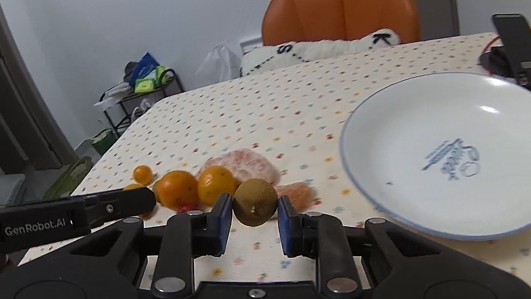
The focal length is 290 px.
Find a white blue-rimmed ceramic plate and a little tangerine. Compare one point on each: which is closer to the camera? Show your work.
White blue-rimmed ceramic plate: at (458, 155), depth: about 21.5 cm
Little tangerine: at (216, 180), depth: about 26.1 cm
Depths: 21.5 < 26.1
Answer: white blue-rimmed ceramic plate
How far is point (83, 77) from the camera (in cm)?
219.1
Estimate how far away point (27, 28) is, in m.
1.985
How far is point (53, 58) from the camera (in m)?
2.130
